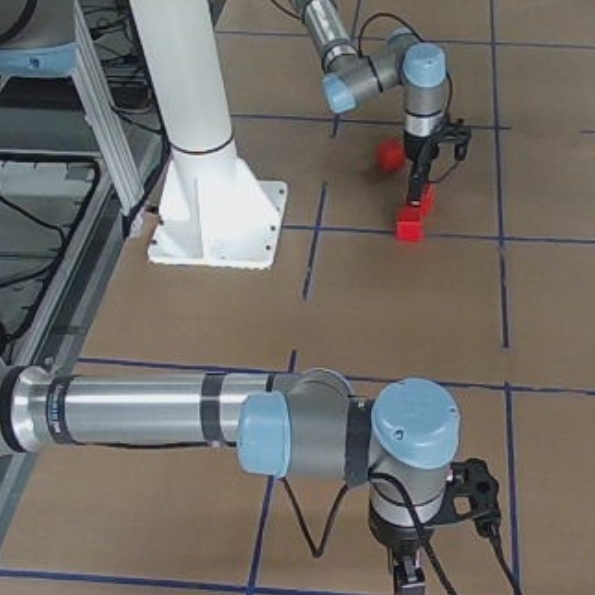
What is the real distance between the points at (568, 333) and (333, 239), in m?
0.532
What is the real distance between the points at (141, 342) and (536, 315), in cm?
76.6
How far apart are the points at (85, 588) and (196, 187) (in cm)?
77.0
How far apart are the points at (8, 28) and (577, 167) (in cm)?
130.2
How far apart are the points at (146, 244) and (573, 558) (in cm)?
105.5
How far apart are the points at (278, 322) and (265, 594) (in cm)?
53.7
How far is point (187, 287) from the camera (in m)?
1.385
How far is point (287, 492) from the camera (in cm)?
112.0
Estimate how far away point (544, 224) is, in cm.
149.7
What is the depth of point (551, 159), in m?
1.623
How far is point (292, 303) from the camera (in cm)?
135.2
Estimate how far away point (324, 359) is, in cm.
127.5
